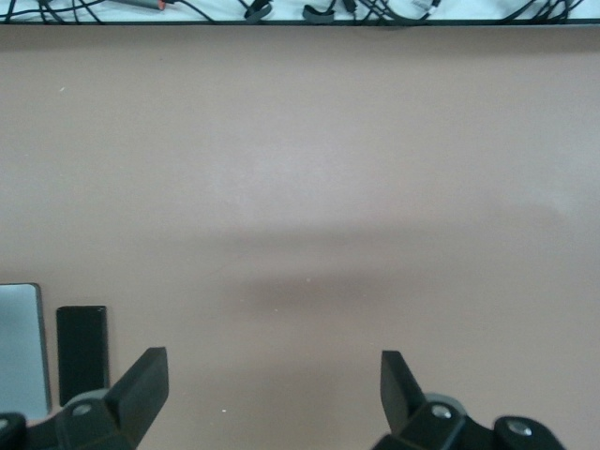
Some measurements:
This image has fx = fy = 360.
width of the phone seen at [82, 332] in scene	0.074 meters
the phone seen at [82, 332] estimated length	0.135 meters
